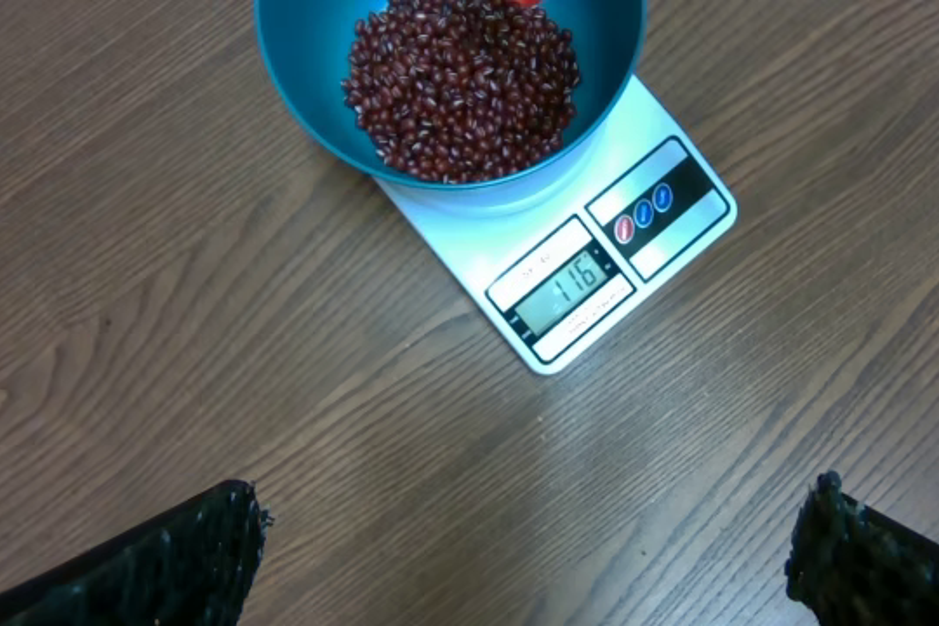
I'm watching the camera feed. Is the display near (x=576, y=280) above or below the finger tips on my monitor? Above.
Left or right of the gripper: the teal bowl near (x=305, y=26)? Left.
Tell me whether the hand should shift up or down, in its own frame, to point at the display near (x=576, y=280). Down.
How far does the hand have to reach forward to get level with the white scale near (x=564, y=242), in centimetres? 22.8 cm.
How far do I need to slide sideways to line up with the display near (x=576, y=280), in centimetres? 2.2 cm to the right.
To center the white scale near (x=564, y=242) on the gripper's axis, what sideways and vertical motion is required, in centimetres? 1.5 cm to the right, then 3.0 cm down.
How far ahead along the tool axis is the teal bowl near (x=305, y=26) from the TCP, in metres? 0.222 m.
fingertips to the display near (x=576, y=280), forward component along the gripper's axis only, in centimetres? 22.2 cm.
